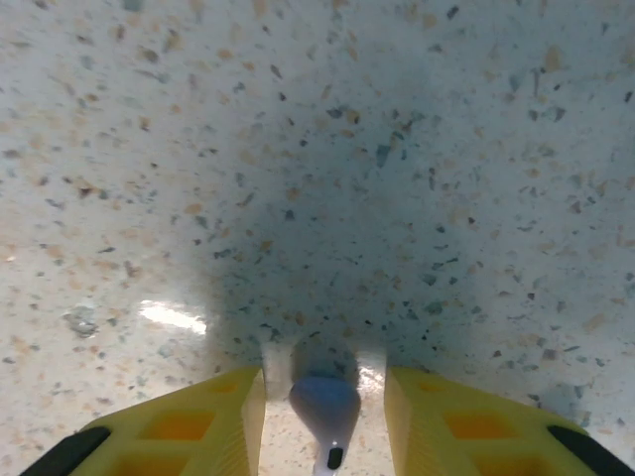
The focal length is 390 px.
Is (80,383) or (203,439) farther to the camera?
(80,383)

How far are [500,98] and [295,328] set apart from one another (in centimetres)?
6.4

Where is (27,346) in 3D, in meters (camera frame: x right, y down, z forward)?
(-0.073, 0.026, 0.096)

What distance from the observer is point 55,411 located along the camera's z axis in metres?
0.101

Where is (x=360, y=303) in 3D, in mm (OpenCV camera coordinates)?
(9, 14, 87)

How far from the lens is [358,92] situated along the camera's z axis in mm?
74

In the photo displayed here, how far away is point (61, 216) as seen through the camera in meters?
0.085

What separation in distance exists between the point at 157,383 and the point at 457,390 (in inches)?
2.80

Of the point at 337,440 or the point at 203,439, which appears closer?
the point at 203,439

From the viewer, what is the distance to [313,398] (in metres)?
0.085

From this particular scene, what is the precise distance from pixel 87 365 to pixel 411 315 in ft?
0.264

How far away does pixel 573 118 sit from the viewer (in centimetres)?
7.3

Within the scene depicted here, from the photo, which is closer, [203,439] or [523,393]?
[203,439]

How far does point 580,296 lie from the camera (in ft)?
0.273

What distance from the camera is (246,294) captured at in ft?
0.288

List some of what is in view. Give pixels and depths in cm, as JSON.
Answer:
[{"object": "purple earbud", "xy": [326, 402], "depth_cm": 8.5}, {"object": "desk", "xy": [417, 149], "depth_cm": 7.6}]

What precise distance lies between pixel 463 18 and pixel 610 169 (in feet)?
0.134

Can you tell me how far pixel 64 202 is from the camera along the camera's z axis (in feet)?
0.275
